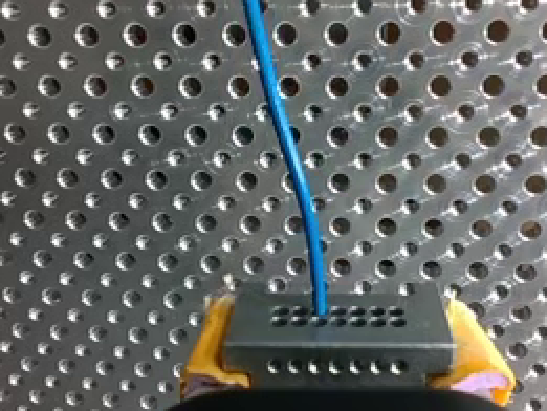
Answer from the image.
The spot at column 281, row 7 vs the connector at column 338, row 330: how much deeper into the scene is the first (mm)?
around 133 millimeters

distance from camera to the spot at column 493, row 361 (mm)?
around 113 millimeters

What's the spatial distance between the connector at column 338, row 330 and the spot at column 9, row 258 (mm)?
around 244 millimeters

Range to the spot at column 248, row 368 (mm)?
around 114 millimeters

